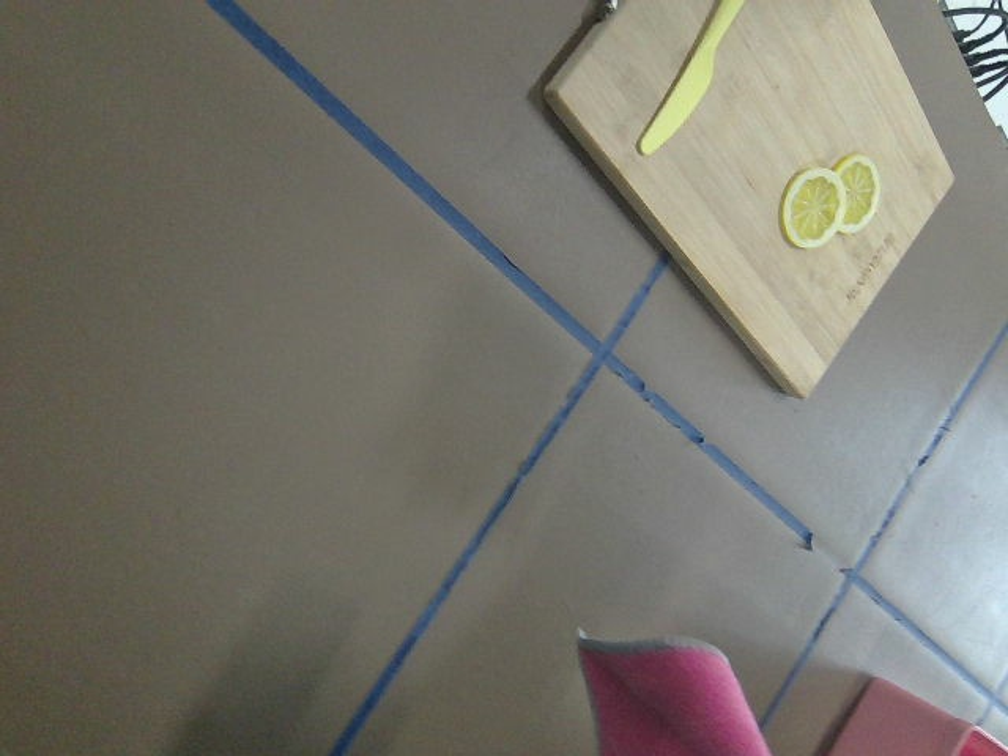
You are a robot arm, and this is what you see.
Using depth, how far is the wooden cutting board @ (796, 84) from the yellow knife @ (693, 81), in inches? 3.7
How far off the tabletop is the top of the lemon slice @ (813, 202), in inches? 0.8
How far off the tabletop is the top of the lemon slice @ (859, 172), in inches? 0.7
